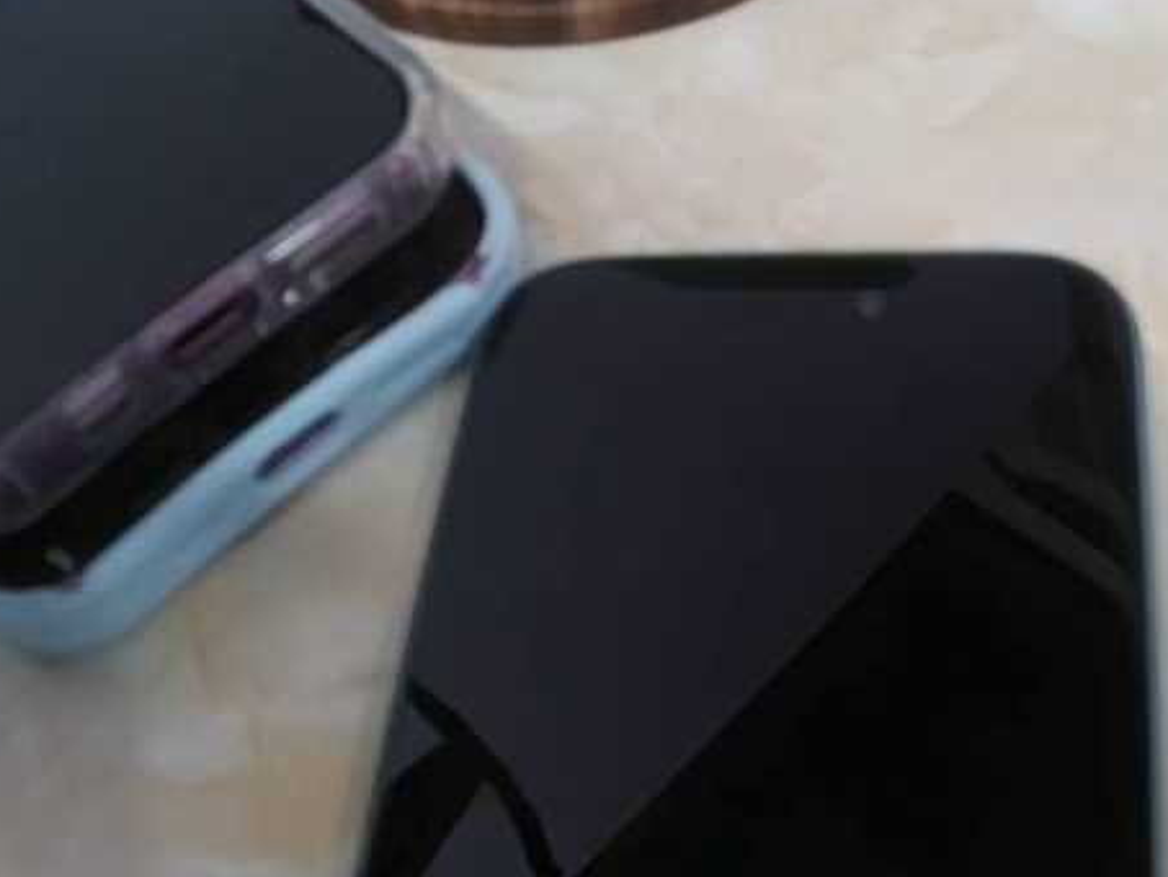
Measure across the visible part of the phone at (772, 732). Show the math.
Real size ≈ 7.2 cm
Opposite edges: (385, 732), (1153, 732)
Size in pixels = 1153 - 385 = 768 px
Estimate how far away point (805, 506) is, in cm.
12.9
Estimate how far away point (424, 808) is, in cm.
11.7
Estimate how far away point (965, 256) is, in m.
0.14
